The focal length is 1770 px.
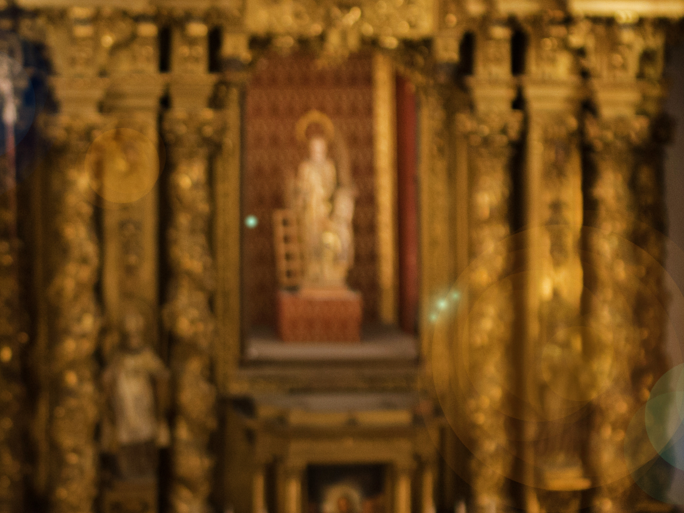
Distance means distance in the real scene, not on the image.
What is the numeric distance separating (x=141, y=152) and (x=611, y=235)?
144 inches

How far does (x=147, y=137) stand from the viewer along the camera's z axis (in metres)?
13.3

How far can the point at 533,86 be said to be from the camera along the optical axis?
541 inches

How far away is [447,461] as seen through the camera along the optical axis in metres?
14.4

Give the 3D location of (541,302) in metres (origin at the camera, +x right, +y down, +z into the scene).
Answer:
(1.53, 0.36, 13.75)

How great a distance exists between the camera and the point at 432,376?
14.3m

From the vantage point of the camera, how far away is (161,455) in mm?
13745

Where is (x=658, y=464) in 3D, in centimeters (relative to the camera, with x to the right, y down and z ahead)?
(258, 169, 1462)

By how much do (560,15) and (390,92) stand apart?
1.86m

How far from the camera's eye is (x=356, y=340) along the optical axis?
1434cm

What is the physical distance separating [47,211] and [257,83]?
7.67ft

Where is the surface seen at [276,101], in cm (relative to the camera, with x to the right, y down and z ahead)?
(-54, -129, 1472)

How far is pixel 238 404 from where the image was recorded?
13868 millimetres

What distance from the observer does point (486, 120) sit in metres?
13.8

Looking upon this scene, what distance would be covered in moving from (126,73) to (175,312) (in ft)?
5.98

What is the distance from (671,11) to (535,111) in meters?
1.27

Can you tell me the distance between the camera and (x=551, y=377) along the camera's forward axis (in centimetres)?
1380

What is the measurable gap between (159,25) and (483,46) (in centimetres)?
250
